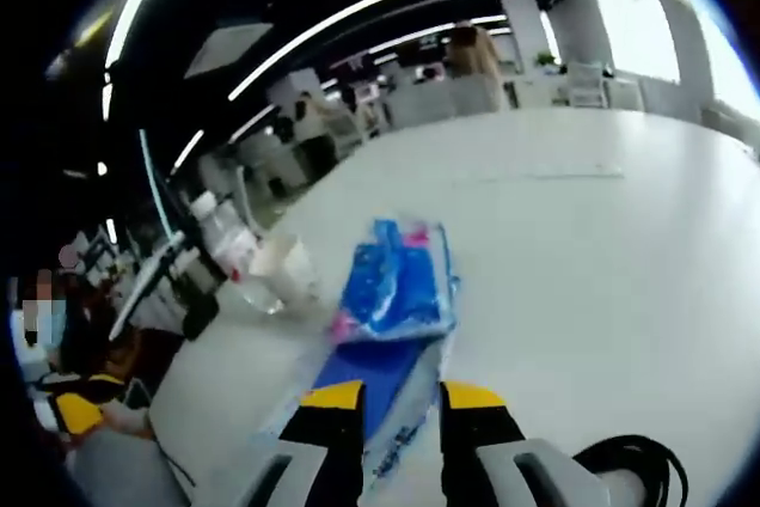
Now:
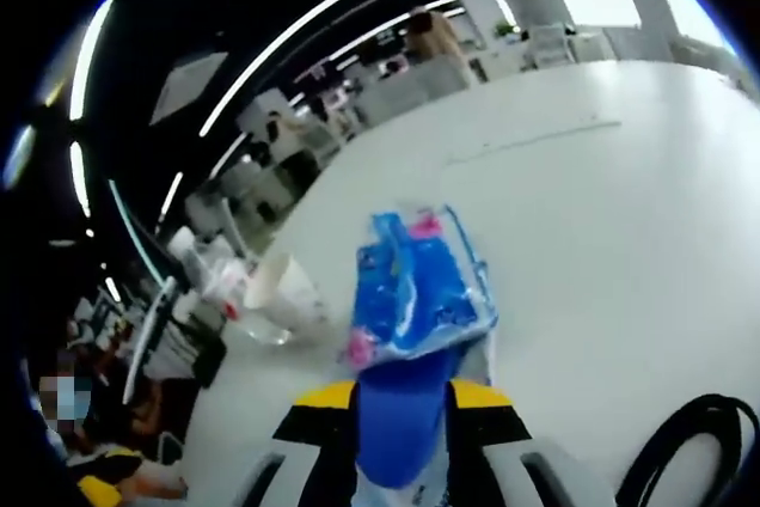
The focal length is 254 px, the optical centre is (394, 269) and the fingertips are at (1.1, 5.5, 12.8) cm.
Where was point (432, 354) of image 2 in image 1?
[397, 341]
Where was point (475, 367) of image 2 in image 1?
[430, 360]
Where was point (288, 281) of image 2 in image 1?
[293, 259]
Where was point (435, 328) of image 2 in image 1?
[404, 320]
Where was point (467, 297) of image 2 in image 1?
[436, 302]
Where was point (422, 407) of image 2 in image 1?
[382, 382]
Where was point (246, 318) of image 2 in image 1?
[247, 284]
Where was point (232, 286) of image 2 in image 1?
[241, 253]
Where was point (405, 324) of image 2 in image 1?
[381, 312]
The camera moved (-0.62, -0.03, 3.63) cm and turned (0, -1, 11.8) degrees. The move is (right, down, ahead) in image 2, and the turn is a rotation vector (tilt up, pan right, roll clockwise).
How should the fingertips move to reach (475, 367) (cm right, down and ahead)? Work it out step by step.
Same point in image 1: (430, 360)
Lens distortion: too large to triangulate
Depth ≈ 14.1 cm
Right of the camera ≈ 4.9 cm
Down from the camera ≈ 6.0 cm
Offset = (right, down, depth) - fingertips = (4.9, 6.0, 14.1) - (1.1, 5.5, 12.8) = (3.8, 0.5, 1.3) cm
Between the fingers? maybe
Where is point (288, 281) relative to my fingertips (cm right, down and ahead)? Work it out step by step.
Same point in image 1: (293, 259)
Lens distortion: small
Without the rotation = (293, 259) rotated by (0, 1, -11.8) degrees = (298, 279)
Parallax in x = 298 - 288 = 10 px
Pixels from centre = 298 - 394 = -96 px
Depth = (focal length * move right - pixels from centre * move ahead) / parallax = (254 * (-0.62) - (-96) * 3.63) / 10 = (-157.48 - (-348.48)) / 10 = 191 / 10 = 19.1 cm
Right of the camera ≈ -8.4 cm
Down from the camera ≈ 1.0 cm
Offset = (right, down, depth) - fingertips = (-8.4, 1.0, 19.1) - (1.1, 5.5, 12.8) = (-9.5, -4.5, 6.3) cm
Between the fingers? no
